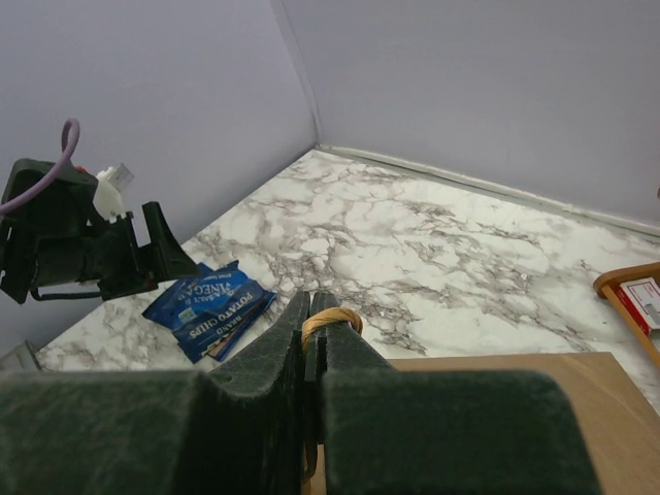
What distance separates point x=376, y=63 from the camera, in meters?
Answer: 0.751 m
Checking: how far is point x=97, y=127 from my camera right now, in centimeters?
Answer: 67.9 cm
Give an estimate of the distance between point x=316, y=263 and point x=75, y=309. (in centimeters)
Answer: 47.4 cm
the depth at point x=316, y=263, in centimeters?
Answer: 68.8 cm
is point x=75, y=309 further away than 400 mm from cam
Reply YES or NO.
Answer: YES
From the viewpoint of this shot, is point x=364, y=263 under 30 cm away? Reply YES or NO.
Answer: NO
